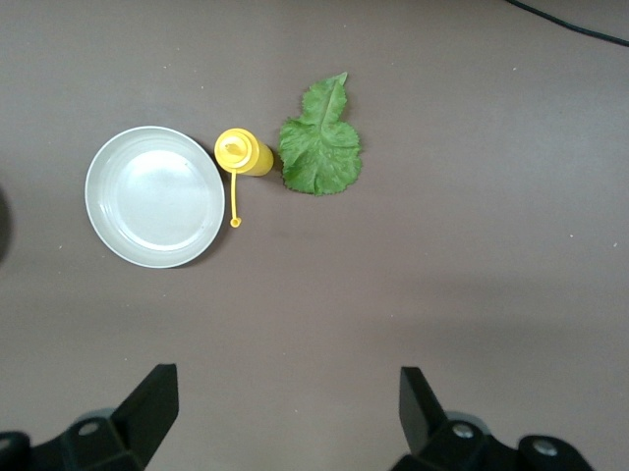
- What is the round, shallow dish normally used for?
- Serving or holding food
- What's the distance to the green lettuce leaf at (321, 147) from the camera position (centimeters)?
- 52.9 cm.
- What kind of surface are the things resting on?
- They are on a plain, flat, grey-brown surface with a few small specks.
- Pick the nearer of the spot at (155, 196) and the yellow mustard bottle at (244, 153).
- The yellow mustard bottle.
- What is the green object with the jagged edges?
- It is a leaf, with pale veins running through it.
